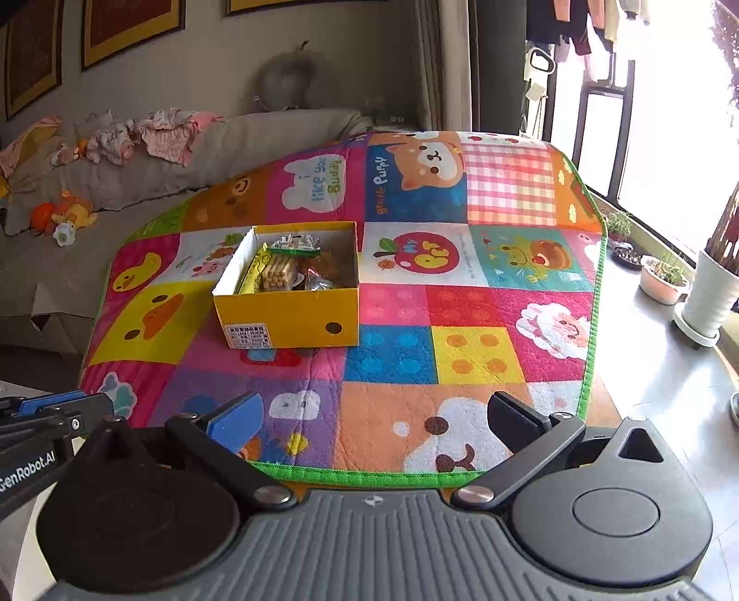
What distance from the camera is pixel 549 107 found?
282.3 cm

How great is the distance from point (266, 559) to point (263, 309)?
328 millimetres

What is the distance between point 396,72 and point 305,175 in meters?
0.89

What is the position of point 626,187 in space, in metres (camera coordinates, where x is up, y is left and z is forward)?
(1.025, -2.016, 2.080)

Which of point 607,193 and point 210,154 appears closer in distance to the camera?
point 210,154

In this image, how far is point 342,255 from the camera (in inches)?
18.98

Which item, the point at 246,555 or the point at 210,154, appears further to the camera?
the point at 210,154

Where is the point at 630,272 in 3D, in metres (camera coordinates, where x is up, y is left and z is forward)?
(0.256, -1.525, 1.637)

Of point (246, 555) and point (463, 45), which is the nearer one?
point (246, 555)

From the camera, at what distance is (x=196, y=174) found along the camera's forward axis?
3.826ft

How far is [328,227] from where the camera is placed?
495 mm

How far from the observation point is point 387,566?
0.04 metres

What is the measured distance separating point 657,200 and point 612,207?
398 mm

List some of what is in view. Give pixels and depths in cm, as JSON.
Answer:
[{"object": "green-edged sachet", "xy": [295, 242], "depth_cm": 47.0}, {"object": "yellow cardboard box", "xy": [287, 318], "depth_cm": 36.0}, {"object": "colourful patchwork mat", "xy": [462, 295], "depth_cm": 48.1}]

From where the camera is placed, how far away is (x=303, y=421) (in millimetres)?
306

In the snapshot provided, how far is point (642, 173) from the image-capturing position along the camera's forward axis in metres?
1.86

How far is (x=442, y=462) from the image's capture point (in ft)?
0.91

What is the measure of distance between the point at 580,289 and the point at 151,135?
1524 millimetres
